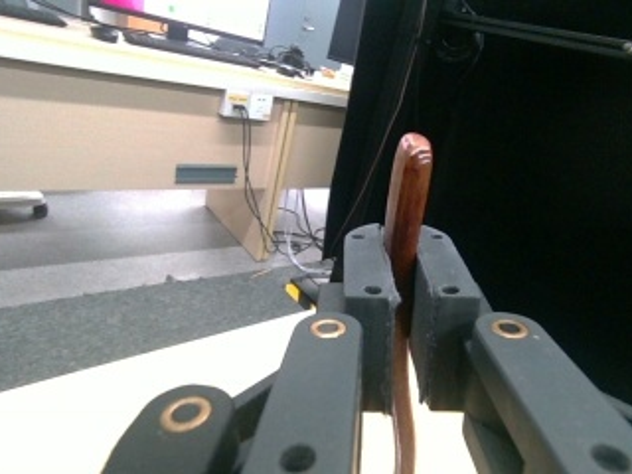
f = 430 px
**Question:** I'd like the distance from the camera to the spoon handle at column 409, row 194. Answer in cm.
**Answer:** 9.0cm.

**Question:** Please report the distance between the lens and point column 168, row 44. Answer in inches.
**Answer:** 58.1in.

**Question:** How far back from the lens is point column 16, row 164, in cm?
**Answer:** 119.4cm.

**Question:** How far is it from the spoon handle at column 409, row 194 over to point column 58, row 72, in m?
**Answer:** 1.309m.

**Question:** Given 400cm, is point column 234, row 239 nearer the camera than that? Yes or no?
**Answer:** Yes.

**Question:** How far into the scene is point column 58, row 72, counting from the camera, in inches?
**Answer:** 44.7in.

